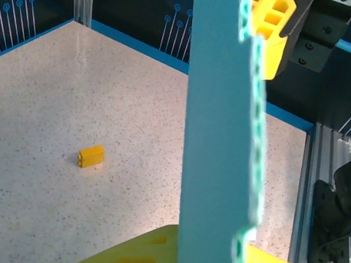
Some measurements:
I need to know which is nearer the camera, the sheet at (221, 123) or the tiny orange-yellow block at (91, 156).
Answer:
the sheet
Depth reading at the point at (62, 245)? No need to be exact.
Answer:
42cm
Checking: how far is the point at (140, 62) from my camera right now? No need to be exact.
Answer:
78cm
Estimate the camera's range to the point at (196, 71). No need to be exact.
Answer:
7cm
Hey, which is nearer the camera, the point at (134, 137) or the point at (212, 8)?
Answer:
the point at (212, 8)
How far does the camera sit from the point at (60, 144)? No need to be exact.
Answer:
54cm
